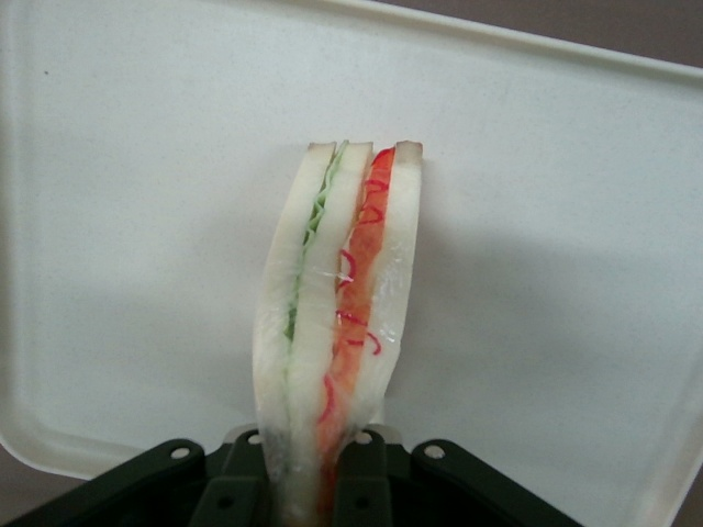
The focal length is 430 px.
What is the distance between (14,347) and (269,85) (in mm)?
199

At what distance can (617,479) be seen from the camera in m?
0.23

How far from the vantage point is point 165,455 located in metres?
0.11

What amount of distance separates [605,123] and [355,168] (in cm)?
11.7

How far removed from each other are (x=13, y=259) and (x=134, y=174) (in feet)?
0.27

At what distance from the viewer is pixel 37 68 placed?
0.634 ft

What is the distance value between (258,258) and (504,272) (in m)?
0.12

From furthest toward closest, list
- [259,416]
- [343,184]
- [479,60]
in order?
[479,60] → [343,184] → [259,416]

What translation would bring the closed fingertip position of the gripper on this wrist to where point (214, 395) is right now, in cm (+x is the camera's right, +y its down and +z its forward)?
(-6.5, 1.8, 7.1)

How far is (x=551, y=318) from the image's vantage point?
8.25 inches

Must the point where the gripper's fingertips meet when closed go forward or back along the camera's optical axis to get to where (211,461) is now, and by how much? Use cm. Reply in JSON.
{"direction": "back", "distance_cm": 4.9}

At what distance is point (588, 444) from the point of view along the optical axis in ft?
0.74

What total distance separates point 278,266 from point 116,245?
13.0 centimetres

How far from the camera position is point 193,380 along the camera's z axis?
233 mm

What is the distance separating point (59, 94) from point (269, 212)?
4.32 inches

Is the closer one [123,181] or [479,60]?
[479,60]

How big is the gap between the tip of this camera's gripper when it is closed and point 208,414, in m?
0.11

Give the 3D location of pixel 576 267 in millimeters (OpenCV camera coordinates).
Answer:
(106, -1, 202)

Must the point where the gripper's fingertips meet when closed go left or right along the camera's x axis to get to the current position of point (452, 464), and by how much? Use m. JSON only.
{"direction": "right", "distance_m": 0.036}

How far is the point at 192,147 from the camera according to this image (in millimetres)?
199

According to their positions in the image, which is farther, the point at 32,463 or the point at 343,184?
the point at 32,463

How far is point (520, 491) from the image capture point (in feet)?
0.31

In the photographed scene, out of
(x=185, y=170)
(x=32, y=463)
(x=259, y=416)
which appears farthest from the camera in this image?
(x=32, y=463)

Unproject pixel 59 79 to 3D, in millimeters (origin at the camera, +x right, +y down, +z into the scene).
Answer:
(-135, -87, 194)

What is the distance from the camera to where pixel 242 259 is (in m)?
0.21

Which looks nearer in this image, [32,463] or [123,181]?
[123,181]

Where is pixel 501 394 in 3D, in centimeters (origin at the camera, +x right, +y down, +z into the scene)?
(7.7, 6.6, 22.2)
